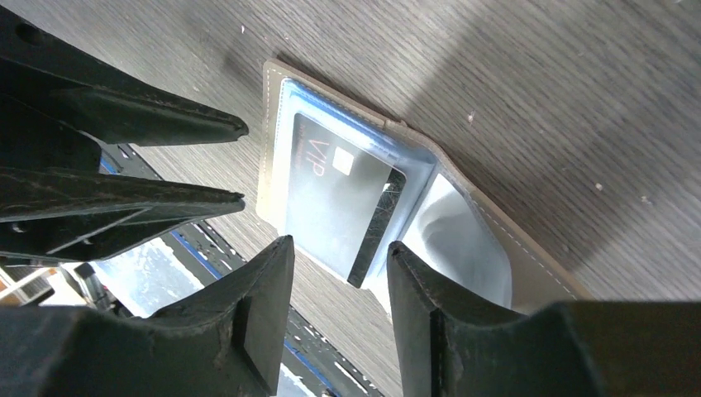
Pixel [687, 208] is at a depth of 99 millimeters.
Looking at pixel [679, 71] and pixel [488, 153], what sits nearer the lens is pixel [679, 71].
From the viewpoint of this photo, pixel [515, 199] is 127 millimeters away.
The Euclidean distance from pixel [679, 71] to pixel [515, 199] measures 55 millimeters.
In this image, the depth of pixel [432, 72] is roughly 118 millimeters.
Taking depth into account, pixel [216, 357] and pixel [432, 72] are 104 millimeters apart.
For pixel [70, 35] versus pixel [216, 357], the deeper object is pixel [70, 35].
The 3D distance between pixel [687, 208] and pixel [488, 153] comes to 56 millimeters.
